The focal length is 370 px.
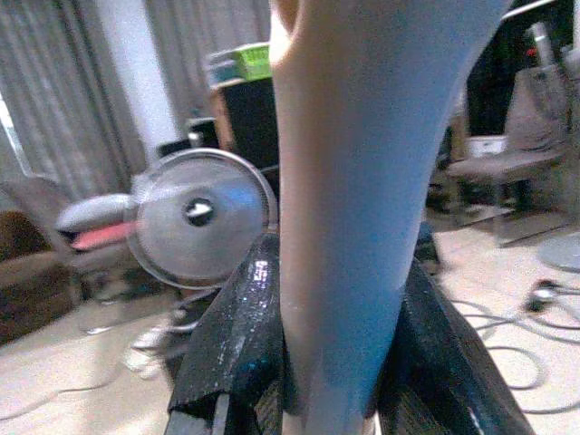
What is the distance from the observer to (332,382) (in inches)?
2.38

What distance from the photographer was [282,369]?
0.059 m

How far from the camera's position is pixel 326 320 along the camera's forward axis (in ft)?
0.180

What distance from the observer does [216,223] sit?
1.029 m

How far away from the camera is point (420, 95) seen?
0.143 feet

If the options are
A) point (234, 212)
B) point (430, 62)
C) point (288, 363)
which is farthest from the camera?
point (234, 212)

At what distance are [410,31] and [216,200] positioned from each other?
1.023 m

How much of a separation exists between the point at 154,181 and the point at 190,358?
1.055 metres

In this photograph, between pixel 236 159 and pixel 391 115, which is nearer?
pixel 391 115

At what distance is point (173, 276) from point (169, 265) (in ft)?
0.105

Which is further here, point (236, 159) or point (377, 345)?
point (236, 159)

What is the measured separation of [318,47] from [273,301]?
0.129 ft

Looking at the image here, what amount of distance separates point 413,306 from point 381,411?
2.1 cm

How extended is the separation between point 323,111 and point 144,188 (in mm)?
1075

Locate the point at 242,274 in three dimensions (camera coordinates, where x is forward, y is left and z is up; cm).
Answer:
(6.7, 0.9, -1.0)

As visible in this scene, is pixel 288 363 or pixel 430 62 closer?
pixel 430 62

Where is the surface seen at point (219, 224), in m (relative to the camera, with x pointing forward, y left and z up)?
(1.031, 0.202, -0.018)

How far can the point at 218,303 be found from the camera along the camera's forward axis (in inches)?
2.55

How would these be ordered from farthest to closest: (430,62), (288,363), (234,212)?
(234,212)
(288,363)
(430,62)

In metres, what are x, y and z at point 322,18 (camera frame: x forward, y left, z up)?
(0.040, -0.003, 0.022)

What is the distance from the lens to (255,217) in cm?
105.5

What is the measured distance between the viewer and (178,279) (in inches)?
39.49

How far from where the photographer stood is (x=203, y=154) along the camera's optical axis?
42.57 inches
